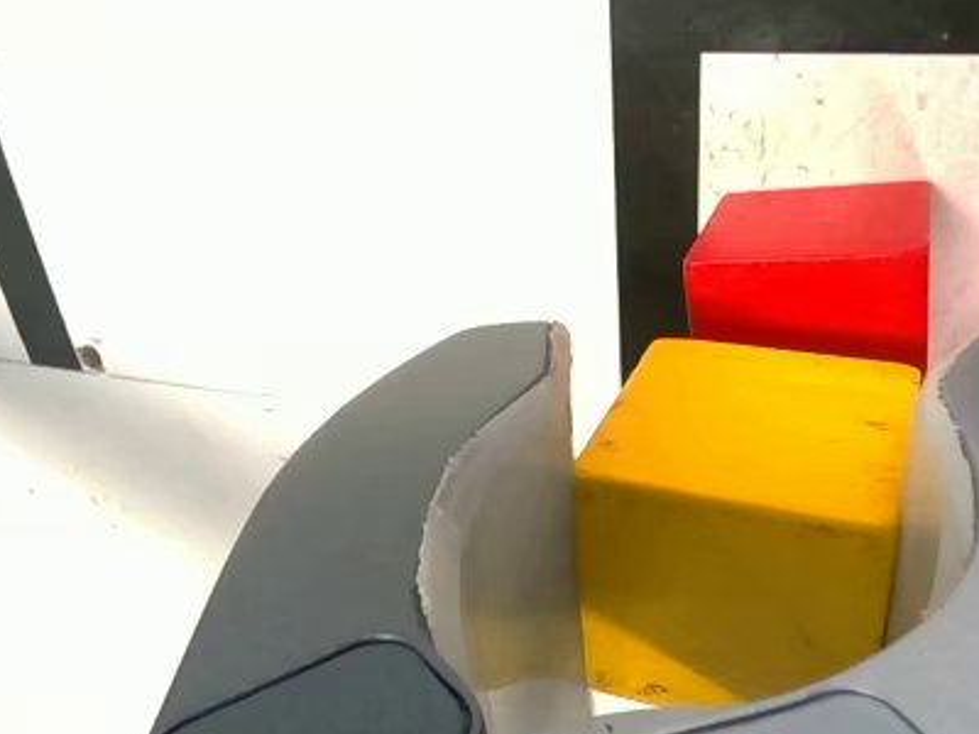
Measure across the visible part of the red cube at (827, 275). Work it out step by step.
Actual size: about 4.0 cm
Opposite edges: (684, 275), (928, 275)
Size in the image = 928 - 684 = 244 px
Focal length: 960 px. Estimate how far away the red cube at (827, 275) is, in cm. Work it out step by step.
Distance = focal length * actual size / size in the image = 960 * 4.0 / 244 = 15.7 cm
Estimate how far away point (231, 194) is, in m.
0.237
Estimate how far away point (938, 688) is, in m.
0.062
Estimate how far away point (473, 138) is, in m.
0.209
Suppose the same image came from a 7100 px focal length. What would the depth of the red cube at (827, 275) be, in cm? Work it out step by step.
Distance = focal length * actual size / size in the image = 7100 * 4.0 / 244 = 116.4 cm
